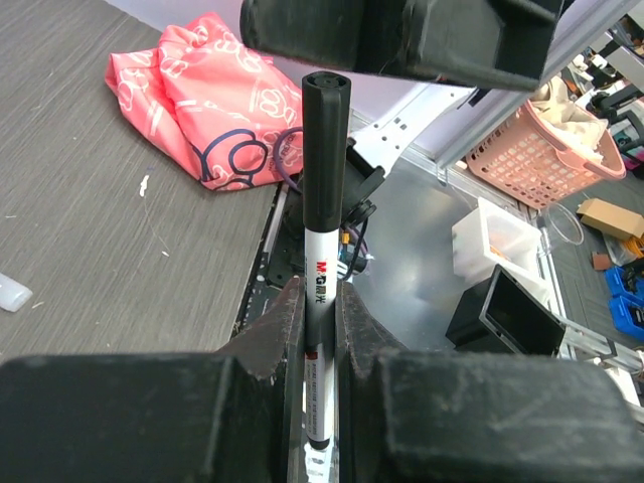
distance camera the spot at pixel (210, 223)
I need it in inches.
18.9 inches

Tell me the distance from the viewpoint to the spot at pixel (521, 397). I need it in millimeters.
33 millimeters

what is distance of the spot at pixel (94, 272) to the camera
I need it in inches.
15.3 inches

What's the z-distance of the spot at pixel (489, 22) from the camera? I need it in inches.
4.9 inches

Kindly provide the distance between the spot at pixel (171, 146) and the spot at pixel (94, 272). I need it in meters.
0.176 meters

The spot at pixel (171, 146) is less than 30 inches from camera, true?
yes

